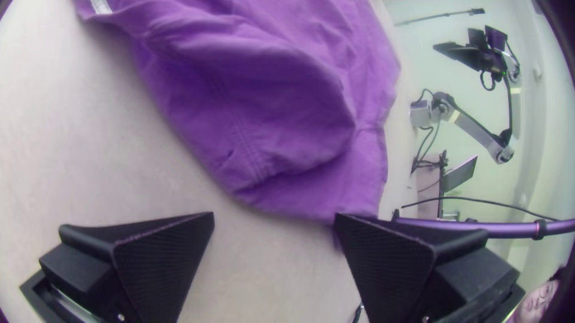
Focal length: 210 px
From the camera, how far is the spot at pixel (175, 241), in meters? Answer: Around 0.065m
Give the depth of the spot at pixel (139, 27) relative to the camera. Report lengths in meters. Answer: Around 0.067m
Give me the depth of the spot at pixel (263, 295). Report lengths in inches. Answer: Around 5.4in
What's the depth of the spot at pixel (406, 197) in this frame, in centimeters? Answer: Around 40.7cm
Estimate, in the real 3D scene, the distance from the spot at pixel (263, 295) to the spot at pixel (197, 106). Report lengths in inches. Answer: Around 5.5in
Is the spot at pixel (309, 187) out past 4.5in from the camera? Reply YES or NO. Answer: YES
